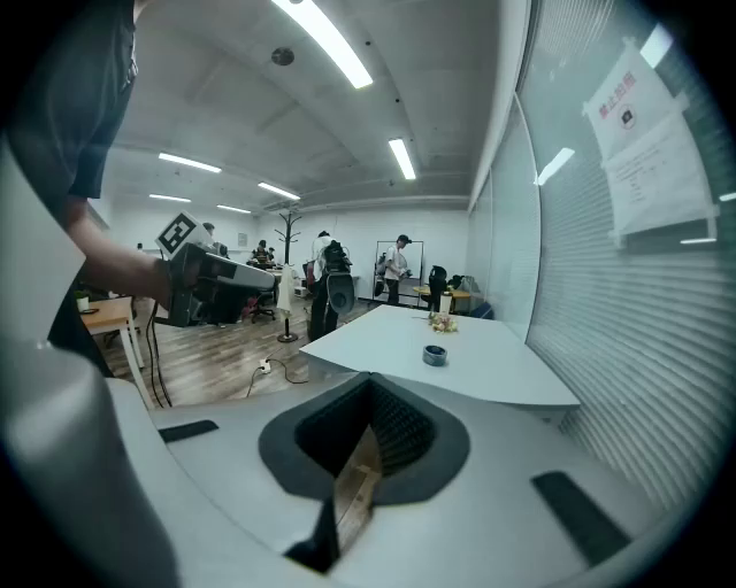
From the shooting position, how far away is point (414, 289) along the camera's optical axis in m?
2.895

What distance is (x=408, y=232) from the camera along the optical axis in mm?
4247

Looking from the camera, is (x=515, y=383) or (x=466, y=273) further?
(x=466, y=273)

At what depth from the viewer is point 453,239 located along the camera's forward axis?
381.4 cm

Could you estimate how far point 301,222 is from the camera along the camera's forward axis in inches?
223.31

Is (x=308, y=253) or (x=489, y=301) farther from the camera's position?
(x=308, y=253)

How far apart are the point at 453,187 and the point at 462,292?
2.624m

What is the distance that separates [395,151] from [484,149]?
1259 millimetres

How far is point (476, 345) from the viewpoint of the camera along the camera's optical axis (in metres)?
0.757

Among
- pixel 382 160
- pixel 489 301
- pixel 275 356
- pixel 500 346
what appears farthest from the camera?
pixel 382 160

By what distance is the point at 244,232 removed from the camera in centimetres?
532.1

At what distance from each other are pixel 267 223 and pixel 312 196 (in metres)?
2.273

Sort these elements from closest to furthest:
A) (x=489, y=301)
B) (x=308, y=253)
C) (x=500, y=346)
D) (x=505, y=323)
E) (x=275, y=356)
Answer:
1. (x=500, y=346)
2. (x=505, y=323)
3. (x=489, y=301)
4. (x=275, y=356)
5. (x=308, y=253)

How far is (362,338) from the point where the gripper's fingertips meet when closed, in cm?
72.0

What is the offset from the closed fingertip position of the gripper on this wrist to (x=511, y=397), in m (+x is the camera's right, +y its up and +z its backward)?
(0.413, -0.256, -0.265)

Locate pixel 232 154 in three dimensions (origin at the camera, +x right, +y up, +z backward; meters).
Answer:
(-3.149, 3.139, -2.739)

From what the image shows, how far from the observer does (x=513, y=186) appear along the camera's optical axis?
3.279 feet

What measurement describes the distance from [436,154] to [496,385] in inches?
169.21

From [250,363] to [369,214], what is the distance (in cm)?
442.7

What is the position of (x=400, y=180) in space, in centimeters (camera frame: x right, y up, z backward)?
(69.6, 251.0, -354.9)

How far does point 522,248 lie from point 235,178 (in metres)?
6.276

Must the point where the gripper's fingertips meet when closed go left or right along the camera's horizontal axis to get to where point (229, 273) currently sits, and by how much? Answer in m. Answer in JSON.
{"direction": "left", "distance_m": 0.173}

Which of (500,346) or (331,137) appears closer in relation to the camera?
(500,346)

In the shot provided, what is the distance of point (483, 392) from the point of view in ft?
1.370

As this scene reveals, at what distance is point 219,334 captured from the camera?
6.789 feet

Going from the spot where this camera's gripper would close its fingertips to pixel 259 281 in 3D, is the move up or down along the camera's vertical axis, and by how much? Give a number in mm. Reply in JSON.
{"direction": "up", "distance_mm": 65}

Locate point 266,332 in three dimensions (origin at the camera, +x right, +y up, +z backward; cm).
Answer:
(-161.3, -64.7, -243.3)
